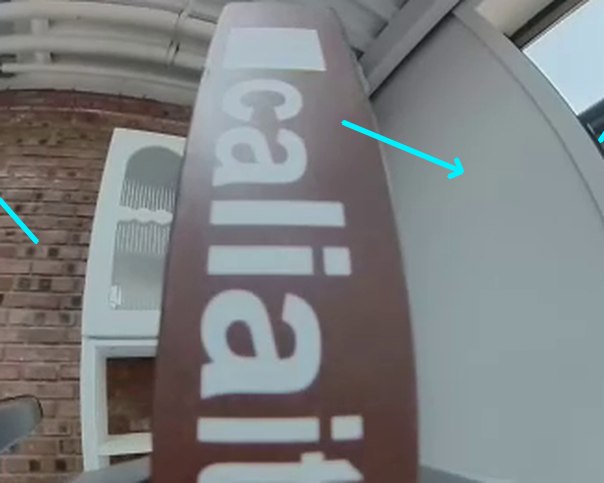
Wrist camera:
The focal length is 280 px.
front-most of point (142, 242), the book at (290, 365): the book at (290, 365)
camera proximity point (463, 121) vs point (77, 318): point (77, 318)
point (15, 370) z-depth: 54.3 cm
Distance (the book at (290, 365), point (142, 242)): 74.4 cm
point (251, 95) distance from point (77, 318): 100.7 cm
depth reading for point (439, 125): 137.7 cm
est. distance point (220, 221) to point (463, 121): 154.0 cm
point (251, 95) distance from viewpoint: 8.4 cm
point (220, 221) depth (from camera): 6.3 cm
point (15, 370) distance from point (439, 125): 201.4 cm
